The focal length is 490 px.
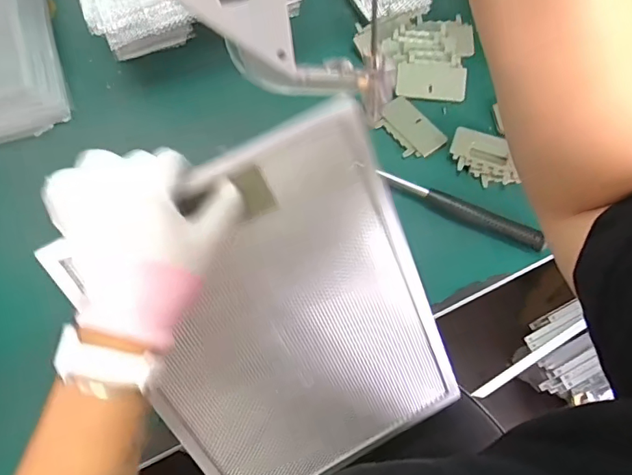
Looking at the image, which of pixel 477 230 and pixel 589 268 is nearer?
pixel 589 268

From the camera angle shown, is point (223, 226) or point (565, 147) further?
point (223, 226)

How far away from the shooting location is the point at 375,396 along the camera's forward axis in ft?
1.69

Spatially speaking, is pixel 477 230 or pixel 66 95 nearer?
pixel 477 230

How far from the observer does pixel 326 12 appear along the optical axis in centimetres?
67.2

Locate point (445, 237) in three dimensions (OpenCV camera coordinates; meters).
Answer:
(0.144, 0.000, 0.551)

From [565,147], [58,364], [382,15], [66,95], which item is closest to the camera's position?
[565,147]

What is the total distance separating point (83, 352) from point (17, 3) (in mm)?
495

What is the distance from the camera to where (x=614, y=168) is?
266mm

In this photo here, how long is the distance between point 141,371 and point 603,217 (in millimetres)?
288

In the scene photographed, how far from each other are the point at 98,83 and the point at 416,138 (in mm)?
410

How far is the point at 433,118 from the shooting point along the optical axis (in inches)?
24.65

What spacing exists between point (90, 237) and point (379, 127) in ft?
1.26

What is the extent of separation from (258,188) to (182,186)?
0.205ft

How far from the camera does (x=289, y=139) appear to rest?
372 millimetres

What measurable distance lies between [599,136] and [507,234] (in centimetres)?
29.1

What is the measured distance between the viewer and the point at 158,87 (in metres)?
0.63

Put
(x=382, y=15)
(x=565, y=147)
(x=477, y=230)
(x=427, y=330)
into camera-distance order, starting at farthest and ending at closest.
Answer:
1. (x=382, y=15)
2. (x=477, y=230)
3. (x=427, y=330)
4. (x=565, y=147)

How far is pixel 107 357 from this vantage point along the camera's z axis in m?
0.31

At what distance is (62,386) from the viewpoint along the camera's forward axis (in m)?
0.30

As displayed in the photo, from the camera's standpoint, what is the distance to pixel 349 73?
0.28 meters

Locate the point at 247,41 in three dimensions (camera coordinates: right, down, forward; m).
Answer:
(-0.033, -0.093, 0.236)

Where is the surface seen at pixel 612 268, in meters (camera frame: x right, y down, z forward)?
(0.162, 0.017, 0.272)
